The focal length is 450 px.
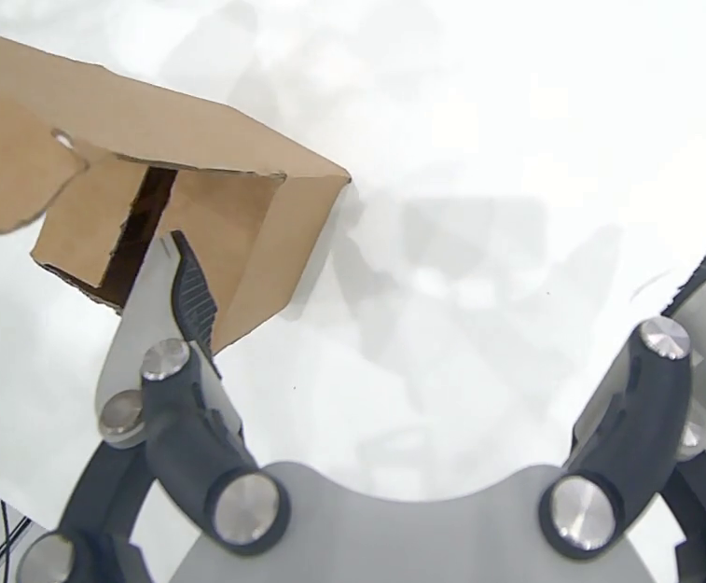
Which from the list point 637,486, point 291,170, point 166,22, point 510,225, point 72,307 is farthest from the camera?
point 72,307

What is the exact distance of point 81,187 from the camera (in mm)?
178

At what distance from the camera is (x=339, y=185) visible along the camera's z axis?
0.741 ft

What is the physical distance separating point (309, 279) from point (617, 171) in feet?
0.555

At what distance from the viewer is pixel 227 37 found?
233 mm

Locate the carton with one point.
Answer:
[131,148]

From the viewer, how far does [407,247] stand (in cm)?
23.4

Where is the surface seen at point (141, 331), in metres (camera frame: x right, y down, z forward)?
(-0.043, 0.008, 0.100)

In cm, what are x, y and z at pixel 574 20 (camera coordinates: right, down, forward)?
(10.2, -12.8, 18.3)

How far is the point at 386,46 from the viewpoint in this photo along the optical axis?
0.211 m

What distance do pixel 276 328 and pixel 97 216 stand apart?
0.111 meters

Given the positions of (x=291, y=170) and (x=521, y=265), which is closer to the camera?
(x=291, y=170)

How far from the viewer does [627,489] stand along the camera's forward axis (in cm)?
6.3

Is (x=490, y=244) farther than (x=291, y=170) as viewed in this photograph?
Yes

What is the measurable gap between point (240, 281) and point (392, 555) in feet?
0.412

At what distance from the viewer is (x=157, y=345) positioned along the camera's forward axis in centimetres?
9.5

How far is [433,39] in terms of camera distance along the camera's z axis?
8.02 inches

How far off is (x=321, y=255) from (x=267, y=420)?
0.100m
